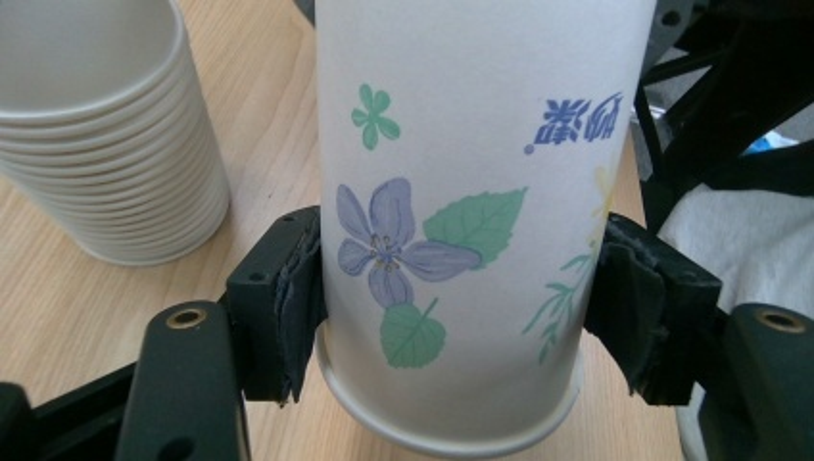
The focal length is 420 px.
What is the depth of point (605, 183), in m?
0.069
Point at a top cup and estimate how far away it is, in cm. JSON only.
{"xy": [85, 62], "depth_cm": 10.7}
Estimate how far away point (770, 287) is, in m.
0.242
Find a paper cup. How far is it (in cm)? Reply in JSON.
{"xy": [477, 89], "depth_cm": 5.6}
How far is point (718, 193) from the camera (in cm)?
27.9
